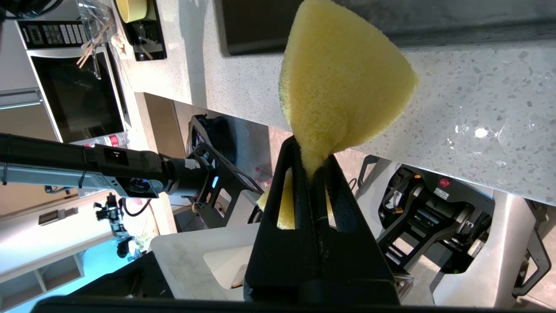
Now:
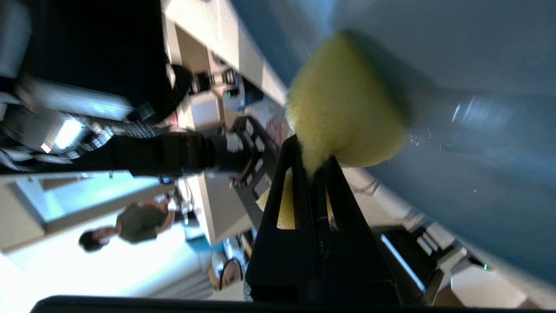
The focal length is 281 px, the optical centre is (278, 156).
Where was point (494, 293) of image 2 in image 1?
[471, 296]
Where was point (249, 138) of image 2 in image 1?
[204, 159]
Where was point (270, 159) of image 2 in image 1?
[226, 175]
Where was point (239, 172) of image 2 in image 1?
[198, 190]
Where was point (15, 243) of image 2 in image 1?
out of view
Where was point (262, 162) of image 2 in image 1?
[217, 180]
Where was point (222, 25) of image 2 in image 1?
[176, 74]
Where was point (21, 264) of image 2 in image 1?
out of view
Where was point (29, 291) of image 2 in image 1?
out of view
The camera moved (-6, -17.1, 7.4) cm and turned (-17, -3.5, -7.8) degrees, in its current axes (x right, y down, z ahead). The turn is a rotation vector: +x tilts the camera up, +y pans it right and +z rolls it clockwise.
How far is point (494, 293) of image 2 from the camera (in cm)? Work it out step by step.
Same point in image 1: (471, 296)
Lens distortion: small
Without the rotation = (471, 296) rotated by (17, 3.5, 7.8) degrees = (460, 230)
Disparity in y = 230 - 293 = -63 px
Pixels from centre = 230 - 156 = 74 px
Depth = (focal length * move down - pixels from centre * move ahead) / disparity = (281 * (-17.1) - 74 * 7.4) / (-63) = (-4805.1 - 547.6) / (-63) = -5352.7 / (-63) = 85.0 cm
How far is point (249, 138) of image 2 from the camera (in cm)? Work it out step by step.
Same point in image 1: (204, 159)
Lens distortion: small
Without the rotation = (204, 159) rotated by (17, 3.5, 7.8) degrees = (225, 65)
Disparity in y = 65 - 138 = -73 px
Pixels from centre = 65 - 156 = -91 px
Depth = (focal length * move down - pixels from centre * move ahead) / disparity = (281 * (-17.1) - (-91) * 7.4) / (-73) = (-4805.1 - (-673.4)) / (-73) = -4131.7 / (-73) = 56.6 cm
